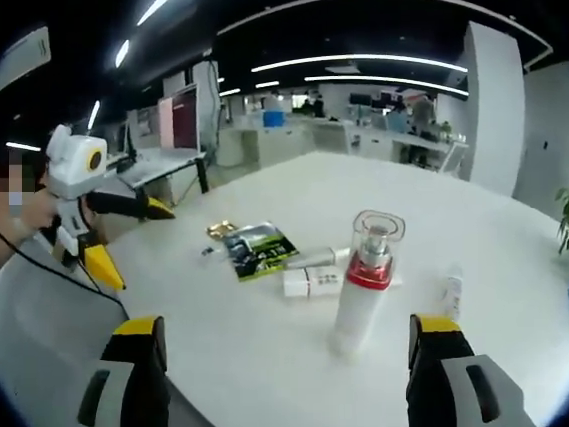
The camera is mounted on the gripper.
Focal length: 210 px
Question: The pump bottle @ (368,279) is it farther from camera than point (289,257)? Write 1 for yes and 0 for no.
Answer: 0

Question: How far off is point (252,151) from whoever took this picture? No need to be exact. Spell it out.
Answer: Three hundred sixty-one centimetres

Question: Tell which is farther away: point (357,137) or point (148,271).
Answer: Point (357,137)

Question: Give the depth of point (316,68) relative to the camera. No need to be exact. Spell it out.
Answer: Four hundred forty-four centimetres

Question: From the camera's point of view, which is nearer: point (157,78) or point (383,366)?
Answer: Point (383,366)

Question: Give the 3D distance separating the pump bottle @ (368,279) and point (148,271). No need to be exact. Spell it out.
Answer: Thirty-nine centimetres

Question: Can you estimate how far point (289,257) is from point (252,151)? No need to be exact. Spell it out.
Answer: Three hundred fifty-two centimetres

